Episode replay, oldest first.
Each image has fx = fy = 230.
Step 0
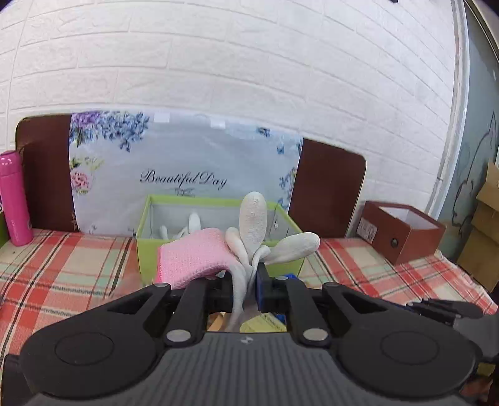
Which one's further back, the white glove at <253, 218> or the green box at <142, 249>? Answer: green box
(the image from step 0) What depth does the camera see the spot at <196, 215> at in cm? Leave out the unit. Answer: 45.9
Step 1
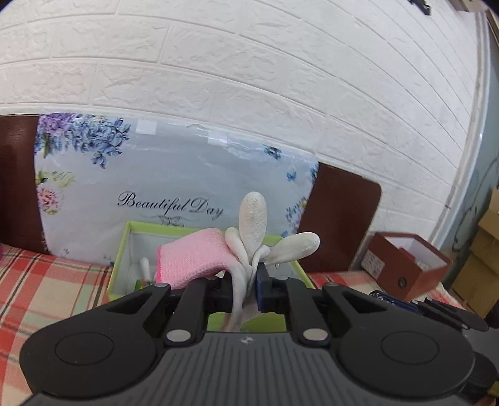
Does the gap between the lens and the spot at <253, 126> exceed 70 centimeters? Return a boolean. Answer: False
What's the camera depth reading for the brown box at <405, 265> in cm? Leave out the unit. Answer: 43.2
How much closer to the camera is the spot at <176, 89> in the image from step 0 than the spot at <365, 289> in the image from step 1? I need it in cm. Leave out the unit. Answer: 8.8
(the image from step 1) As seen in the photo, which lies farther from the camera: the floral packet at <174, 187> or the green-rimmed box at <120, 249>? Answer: floral packet
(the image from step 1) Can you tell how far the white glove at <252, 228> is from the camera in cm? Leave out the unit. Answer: 13.6
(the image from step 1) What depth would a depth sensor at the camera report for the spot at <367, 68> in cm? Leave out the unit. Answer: 34.6
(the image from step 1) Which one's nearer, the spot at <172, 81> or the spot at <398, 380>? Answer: spot at <398, 380>
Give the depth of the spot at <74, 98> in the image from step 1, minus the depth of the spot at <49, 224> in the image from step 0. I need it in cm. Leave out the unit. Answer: -13.3
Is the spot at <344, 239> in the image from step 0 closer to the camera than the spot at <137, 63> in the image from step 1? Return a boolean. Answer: False
